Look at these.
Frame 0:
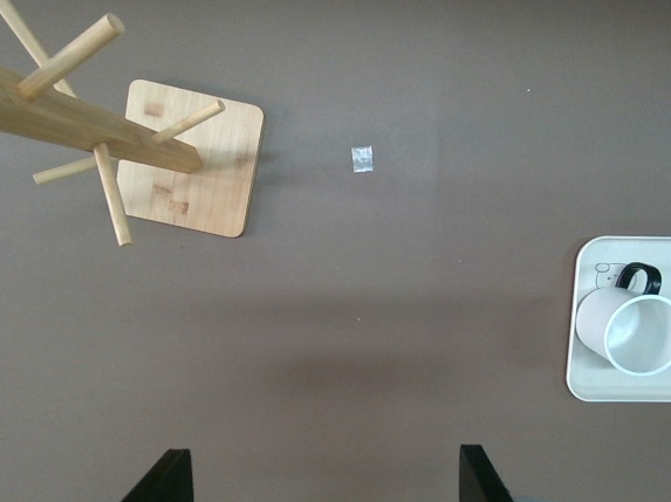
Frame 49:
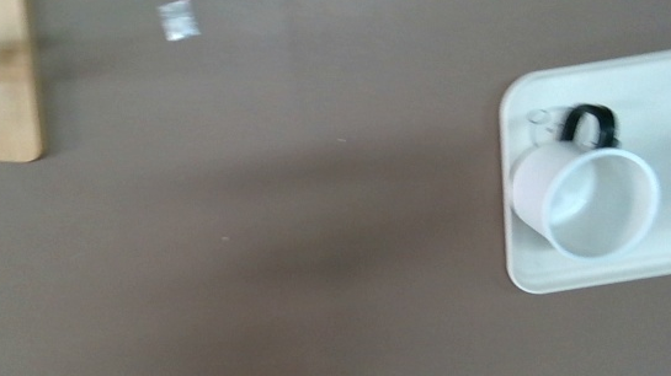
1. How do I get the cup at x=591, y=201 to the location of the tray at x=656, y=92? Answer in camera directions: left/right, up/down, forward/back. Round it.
right 5 cm, up 10 cm and back 3 cm
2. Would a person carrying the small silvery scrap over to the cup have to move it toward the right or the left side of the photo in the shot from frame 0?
right
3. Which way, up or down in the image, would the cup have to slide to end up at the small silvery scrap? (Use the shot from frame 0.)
up
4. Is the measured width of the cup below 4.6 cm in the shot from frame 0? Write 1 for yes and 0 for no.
0
